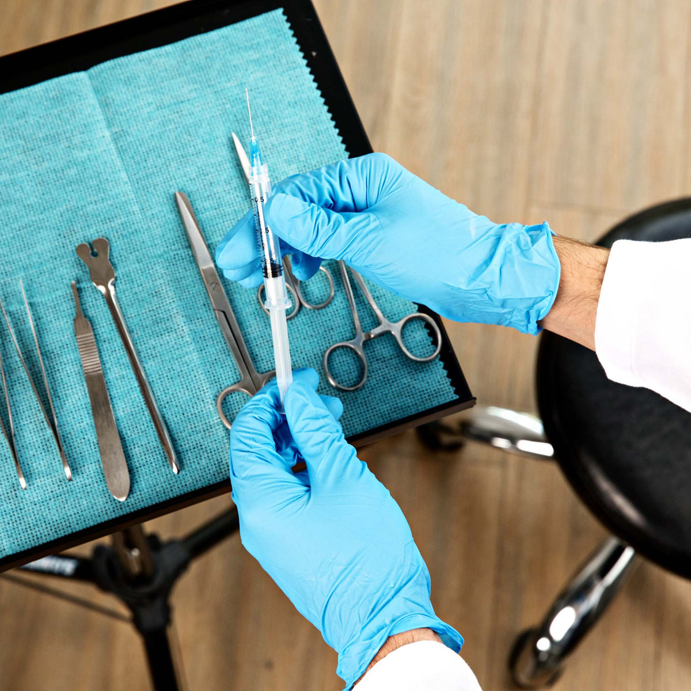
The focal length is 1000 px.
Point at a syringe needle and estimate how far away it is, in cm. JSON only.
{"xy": [249, 111], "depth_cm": 63.2}
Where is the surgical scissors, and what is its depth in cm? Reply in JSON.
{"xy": [220, 310], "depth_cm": 62.4}
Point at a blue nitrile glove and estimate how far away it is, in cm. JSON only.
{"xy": [404, 242], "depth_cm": 60.5}
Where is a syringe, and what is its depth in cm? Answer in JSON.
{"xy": [269, 263], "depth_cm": 57.5}
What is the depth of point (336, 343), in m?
0.632
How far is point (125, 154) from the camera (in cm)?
65.2
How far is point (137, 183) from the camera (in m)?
0.647
